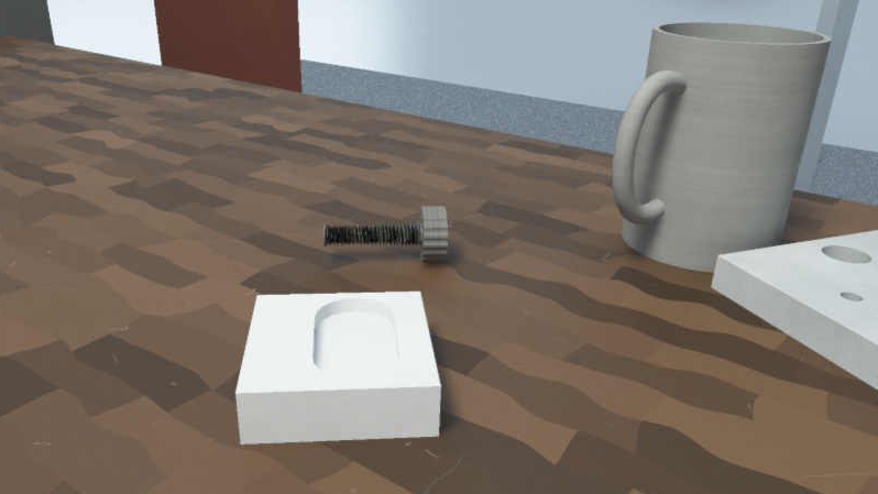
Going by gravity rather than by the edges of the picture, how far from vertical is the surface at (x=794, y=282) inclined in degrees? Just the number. 90
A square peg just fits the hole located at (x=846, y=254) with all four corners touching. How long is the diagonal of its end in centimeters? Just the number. 2.2
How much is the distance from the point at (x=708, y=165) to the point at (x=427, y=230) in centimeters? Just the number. 14.0
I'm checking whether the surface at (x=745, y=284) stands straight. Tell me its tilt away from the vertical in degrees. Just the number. 0
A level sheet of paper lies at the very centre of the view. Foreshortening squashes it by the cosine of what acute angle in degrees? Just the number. 66
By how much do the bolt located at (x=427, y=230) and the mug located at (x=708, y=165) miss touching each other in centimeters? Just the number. 8.2
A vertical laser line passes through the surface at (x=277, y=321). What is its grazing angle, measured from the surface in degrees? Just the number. 90
